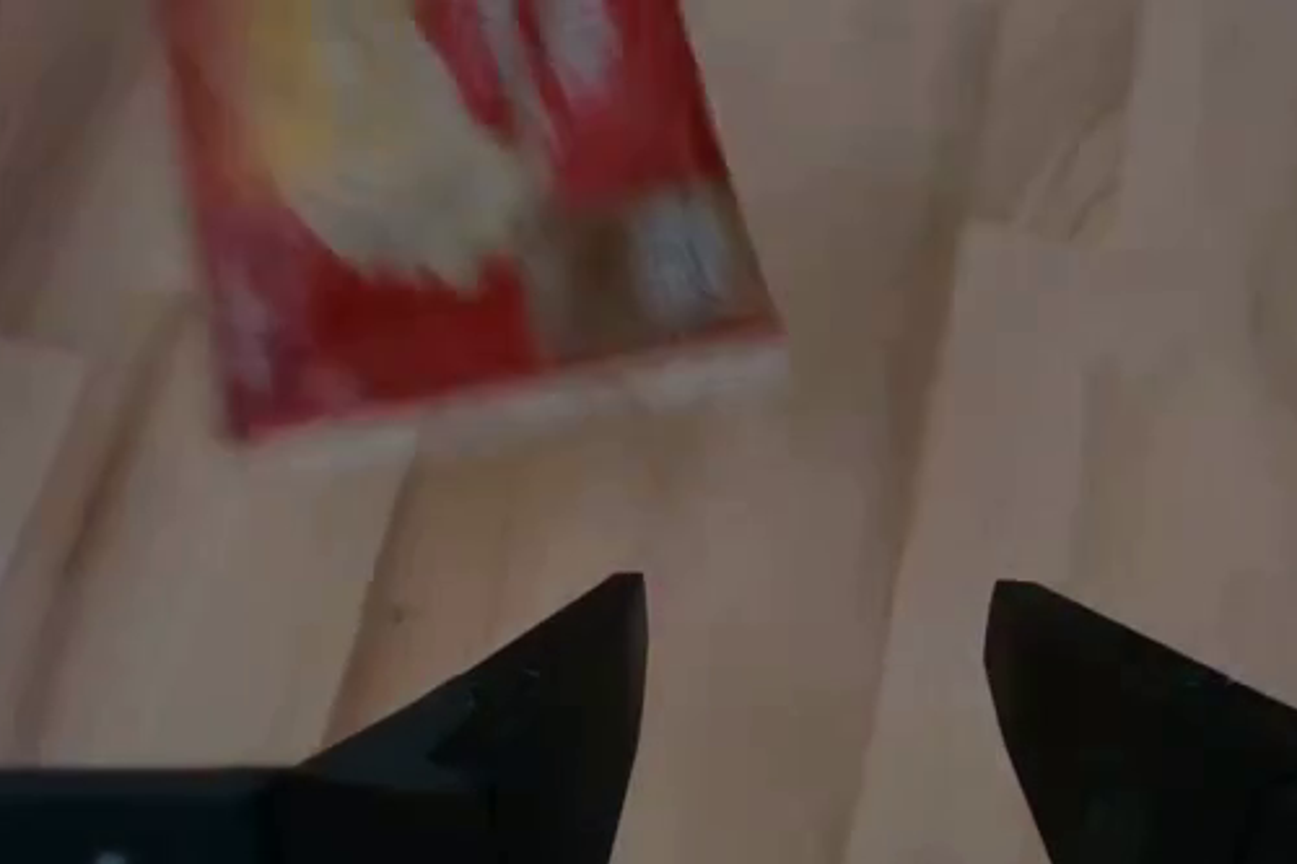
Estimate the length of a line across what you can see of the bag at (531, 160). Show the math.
True size ≈ 14.6 cm
Edge pixels: (195, 220), (714, 129)
Apparent size = √((714 - 195)² + (220 - 129)²) = 527 px
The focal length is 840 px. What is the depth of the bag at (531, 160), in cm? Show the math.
Distance = focal length × true size / apparent size = 840 × 14.6 / 527 = 23.3 cm
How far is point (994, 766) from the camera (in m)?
0.23
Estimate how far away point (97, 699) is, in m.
0.21
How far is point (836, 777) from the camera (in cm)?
22.3
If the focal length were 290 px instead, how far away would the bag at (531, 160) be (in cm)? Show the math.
Distance = focal length × true size / apparent size = 290 × 14.6 / 527 = 8.0 cm
